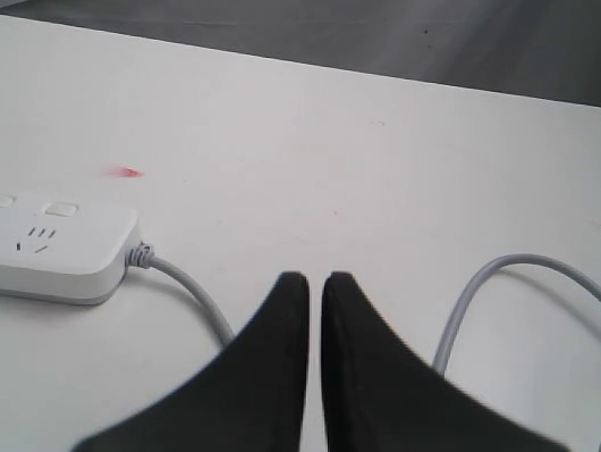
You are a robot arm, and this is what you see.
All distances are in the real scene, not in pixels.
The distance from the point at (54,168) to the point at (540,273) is thirty-nine centimetres.
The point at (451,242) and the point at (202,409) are thirty-nine centimetres apart.
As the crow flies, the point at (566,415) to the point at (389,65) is one hundred two centimetres.
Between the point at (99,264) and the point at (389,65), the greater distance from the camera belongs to the point at (389,65).
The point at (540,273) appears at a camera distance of forty-two centimetres.
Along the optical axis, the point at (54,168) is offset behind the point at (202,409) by forty centimetres.
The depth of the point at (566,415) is thirty-two centimetres.
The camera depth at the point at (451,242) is forty-four centimetres.
